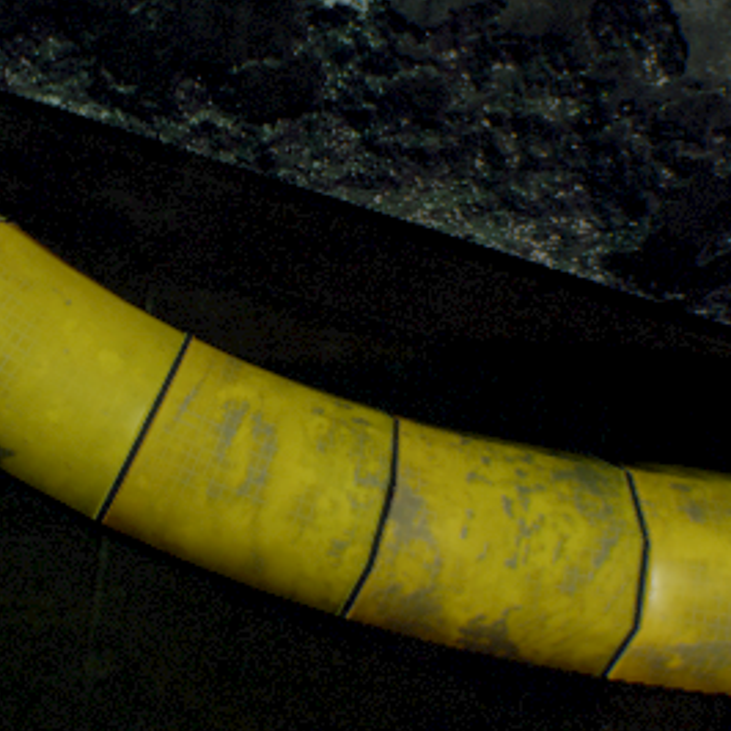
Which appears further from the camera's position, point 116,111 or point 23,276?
point 116,111

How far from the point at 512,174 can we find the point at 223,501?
1188mm

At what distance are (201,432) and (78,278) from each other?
37cm

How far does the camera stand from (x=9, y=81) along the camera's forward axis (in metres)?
1.87

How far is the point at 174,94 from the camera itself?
197 cm

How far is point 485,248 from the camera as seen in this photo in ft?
7.86

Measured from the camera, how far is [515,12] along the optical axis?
2.02 meters

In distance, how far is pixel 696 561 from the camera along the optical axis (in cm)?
169

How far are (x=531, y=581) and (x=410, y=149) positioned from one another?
1061 millimetres

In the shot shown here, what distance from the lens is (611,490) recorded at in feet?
5.70

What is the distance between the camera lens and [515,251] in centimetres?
243

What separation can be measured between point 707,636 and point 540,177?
1.12 meters

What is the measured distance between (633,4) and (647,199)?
0.51 meters

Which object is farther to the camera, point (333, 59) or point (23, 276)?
point (333, 59)

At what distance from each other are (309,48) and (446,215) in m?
0.57

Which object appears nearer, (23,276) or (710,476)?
(23,276)

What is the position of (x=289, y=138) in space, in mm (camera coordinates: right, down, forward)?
(-196, -542, 2099)

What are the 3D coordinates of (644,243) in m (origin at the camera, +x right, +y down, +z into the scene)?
(0.68, -0.32, 2.48)

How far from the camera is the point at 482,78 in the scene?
2101 millimetres

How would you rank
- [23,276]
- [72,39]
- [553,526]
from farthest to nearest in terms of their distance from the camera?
[72,39], [553,526], [23,276]

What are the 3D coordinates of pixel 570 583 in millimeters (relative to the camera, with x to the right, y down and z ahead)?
(328, 375, 1645)

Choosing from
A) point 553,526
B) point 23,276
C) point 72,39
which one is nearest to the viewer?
point 23,276

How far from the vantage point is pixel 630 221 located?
2.43 metres
